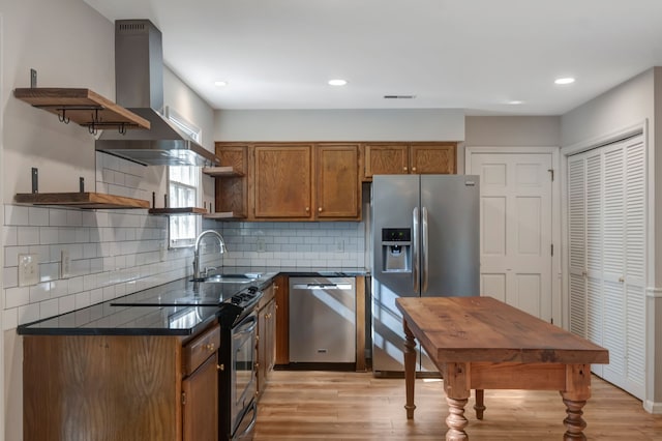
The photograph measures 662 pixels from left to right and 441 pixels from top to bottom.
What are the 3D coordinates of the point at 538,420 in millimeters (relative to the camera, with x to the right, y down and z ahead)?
(1447, 1397, 3252)

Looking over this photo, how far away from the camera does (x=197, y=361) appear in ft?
6.52

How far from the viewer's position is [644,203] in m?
3.53

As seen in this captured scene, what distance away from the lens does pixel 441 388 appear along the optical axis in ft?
12.8

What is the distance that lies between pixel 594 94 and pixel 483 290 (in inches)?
84.6

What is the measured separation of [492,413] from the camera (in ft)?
11.1

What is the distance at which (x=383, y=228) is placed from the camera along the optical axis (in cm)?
421

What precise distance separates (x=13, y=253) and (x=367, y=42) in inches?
88.5

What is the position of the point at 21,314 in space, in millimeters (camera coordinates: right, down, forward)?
(-1240, 375, 1865)

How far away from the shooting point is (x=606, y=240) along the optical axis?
4086 mm

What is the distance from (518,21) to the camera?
264 cm

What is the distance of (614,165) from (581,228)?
30.8 inches

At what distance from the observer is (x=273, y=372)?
4.33m

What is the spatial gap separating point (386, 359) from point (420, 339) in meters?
1.99

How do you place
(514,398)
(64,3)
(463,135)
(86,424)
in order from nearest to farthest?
1. (86,424)
2. (64,3)
3. (514,398)
4. (463,135)

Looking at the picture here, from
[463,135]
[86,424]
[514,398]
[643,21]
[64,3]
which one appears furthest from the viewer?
[463,135]

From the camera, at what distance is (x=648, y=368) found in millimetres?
3459

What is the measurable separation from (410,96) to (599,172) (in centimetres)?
185

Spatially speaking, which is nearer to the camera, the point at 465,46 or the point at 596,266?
the point at 465,46

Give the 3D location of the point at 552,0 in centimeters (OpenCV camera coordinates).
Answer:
(114, -113, 239)

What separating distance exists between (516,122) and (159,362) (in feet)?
14.6

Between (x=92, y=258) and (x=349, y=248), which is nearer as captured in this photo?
(x=92, y=258)

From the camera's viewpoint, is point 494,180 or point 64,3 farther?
point 494,180
